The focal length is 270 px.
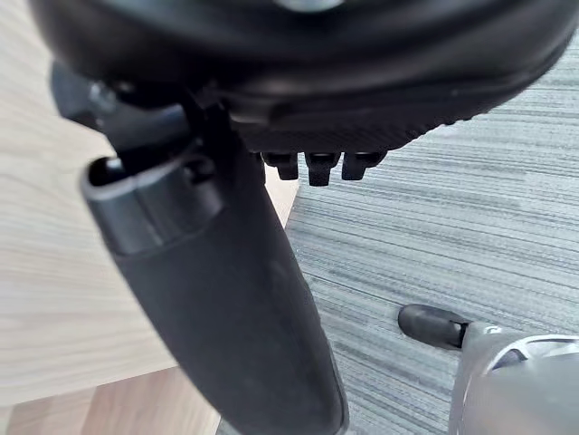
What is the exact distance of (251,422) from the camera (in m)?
0.08

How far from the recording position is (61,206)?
0.872 ft

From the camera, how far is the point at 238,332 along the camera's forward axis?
65 millimetres

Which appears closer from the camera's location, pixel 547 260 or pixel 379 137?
pixel 379 137

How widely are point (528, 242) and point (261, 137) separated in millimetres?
625

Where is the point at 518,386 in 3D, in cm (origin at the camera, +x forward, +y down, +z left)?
(16.2, 10.0, -13.3)

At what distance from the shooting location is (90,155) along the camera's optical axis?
27.7cm

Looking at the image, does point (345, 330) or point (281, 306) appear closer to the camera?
point (281, 306)

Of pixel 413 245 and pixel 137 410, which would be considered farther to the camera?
pixel 137 410

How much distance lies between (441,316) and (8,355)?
0.61m

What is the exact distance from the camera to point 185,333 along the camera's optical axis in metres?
0.06

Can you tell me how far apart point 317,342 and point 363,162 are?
0.235 ft

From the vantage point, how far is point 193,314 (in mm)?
60

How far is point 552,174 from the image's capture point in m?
0.52

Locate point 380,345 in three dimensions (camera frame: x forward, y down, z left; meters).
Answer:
(0.562, 0.259, -0.175)

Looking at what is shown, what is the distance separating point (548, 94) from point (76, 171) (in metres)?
0.80

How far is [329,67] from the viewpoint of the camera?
0.04 metres

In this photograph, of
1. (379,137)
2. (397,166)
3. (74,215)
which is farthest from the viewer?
(397,166)

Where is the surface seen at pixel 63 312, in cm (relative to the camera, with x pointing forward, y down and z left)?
(29.2, 9.9, 24.8)

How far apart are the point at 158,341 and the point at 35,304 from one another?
0.19 m

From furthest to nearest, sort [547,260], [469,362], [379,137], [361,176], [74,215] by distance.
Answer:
[547,260] > [74,215] > [469,362] > [361,176] > [379,137]

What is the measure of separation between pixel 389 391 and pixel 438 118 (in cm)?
61.6

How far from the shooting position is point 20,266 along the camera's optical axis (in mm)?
248
